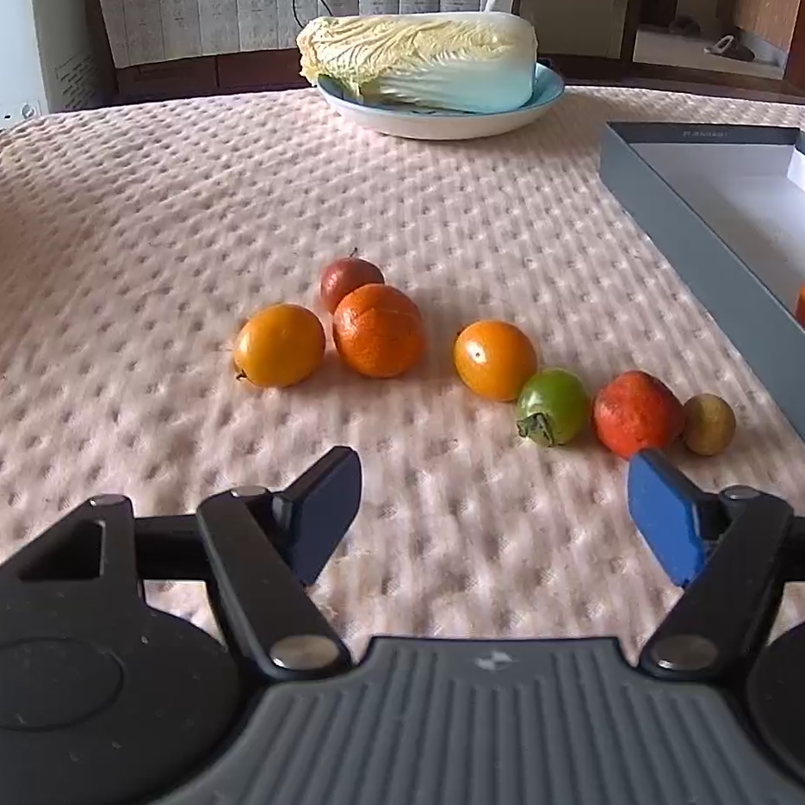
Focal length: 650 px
**Laying a cloth over one half of the frame, right or left, which half leaves the green round fruit at column 552, row 402 uncovered?
(A) left (B) right**
A

**If the camera panned left, would the green round fruit at column 552, row 402's distance from the centre of the view grow?
(A) no (B) yes**
B

